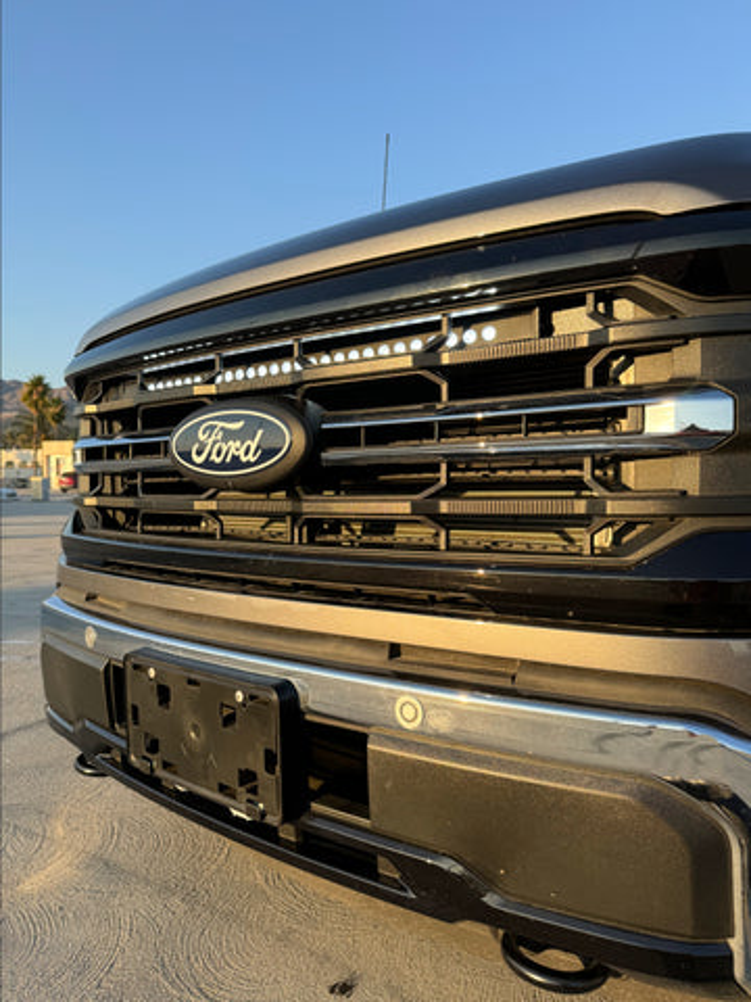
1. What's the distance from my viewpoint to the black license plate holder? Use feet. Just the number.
4.4
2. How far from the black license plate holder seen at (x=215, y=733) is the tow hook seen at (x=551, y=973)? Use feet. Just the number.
1.8
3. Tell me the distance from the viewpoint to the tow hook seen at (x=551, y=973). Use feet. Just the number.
3.9
